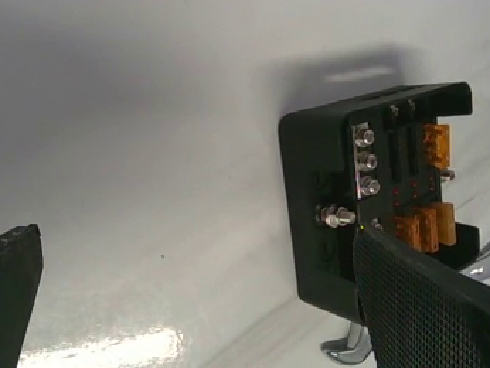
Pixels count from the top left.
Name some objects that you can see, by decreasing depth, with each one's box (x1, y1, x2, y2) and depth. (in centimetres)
1. orange fuse: [431, 202, 457, 246], 24.1 cm
2. orange fuse: [425, 123, 450, 170], 23.7 cm
3. orange fuse: [414, 207, 439, 253], 23.5 cm
4. black fuse box: [279, 82, 480, 324], 22.4 cm

